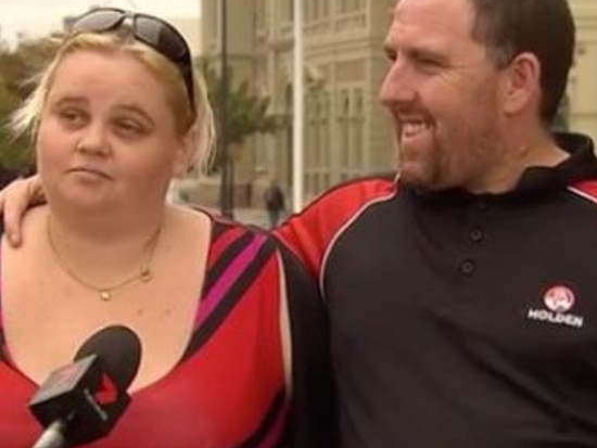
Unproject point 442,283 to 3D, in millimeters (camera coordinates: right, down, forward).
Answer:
(280, 116, 3878)

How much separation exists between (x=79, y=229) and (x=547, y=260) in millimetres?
907

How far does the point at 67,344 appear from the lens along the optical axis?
361 centimetres

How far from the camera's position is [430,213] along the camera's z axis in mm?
3984

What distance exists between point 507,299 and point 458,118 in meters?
0.36

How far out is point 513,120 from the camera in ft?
12.9

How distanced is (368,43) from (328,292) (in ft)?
174

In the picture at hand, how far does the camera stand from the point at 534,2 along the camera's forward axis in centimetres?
389

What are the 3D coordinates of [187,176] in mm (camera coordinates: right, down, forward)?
(-217, -93, 3879)

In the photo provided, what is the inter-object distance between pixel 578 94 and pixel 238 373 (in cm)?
3831

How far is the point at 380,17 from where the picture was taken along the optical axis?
5702cm

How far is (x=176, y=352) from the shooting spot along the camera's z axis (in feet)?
12.0

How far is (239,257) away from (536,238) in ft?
1.92

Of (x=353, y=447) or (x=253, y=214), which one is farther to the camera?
(x=253, y=214)

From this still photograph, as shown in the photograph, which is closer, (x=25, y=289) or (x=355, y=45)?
(x=25, y=289)

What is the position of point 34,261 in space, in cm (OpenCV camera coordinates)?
(-50, 7, 374)

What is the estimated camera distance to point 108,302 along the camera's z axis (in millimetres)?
3679

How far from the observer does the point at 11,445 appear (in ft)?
11.6

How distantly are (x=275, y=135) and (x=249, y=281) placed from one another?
6341 cm

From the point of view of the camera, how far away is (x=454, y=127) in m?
3.86

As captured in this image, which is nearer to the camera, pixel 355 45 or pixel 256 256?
pixel 256 256
